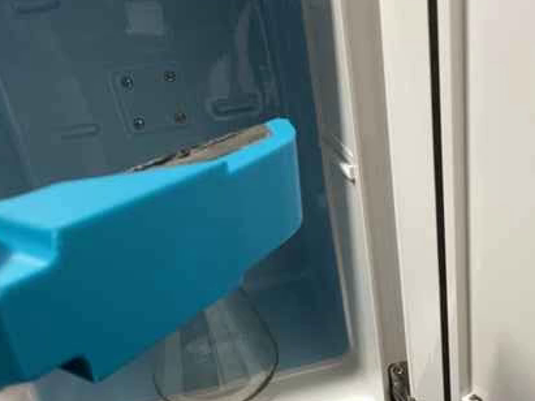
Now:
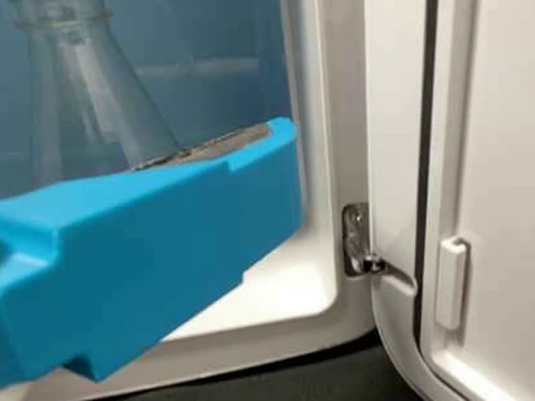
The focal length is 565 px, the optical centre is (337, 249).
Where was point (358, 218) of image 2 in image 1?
[400, 372]
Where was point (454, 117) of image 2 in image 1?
[462, 324]
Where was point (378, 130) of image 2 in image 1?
[411, 321]
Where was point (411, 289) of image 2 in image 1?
out of view
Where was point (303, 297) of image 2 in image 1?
out of view
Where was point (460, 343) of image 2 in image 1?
out of view
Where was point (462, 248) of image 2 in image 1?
out of view
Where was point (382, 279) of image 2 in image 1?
out of view
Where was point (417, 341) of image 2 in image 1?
out of view
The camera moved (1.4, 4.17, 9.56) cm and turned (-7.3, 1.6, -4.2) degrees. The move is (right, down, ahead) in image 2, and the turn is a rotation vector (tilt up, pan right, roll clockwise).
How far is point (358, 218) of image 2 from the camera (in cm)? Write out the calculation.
Match in image 1: (400, 372)
Lens distortion: small
With the camera's turn undone = (400, 372) rotated by (7.3, -1.6, 4.2) degrees = (377, 302)
Parallax in y = 302 - 218 = 84 px
Pixels from centre = 302 - 249 = 53 px
Depth = (focal length * move down - pixels from centre * move ahead) / parallax = (565 * 4.17 - 53 * 9.56) / 84 = (2356.05 - 506.68) / 84 = 1849.37 / 84 = 22.0 cm
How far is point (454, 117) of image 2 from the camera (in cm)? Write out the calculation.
Match in image 1: (462, 324)
Lens distortion: small
With the camera's turn undone = (462, 324) rotated by (7.3, -1.6, 4.2) degrees = (441, 260)
Parallax in y = 260 - 117 = 143 px
Pixels from centre = 260 - 249 = 11 px
Depth = (focal length * move down - pixels from centre * move ahead) / parallax = (565 * 4.17 - 11 * 9.56) / 143 = (2356.05 - 105.16) / 143 = 2250.89 / 143 = 15.7 cm
